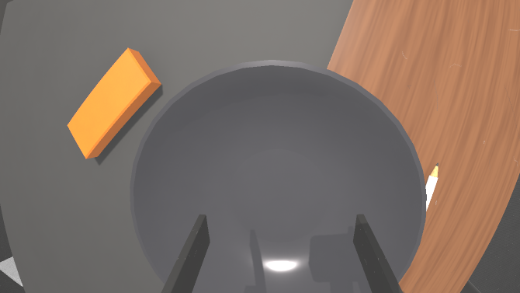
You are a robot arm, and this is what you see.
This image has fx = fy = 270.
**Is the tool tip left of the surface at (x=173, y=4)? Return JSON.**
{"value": false}

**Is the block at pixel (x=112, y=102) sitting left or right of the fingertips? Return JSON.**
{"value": "left"}

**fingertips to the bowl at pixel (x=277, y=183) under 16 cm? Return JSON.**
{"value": true}

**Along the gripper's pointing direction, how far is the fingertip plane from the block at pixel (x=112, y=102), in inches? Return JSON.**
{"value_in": 3.3}

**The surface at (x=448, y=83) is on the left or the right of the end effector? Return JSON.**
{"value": "right"}

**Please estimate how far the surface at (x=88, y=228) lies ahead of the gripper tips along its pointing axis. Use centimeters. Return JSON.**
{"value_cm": 8.4}

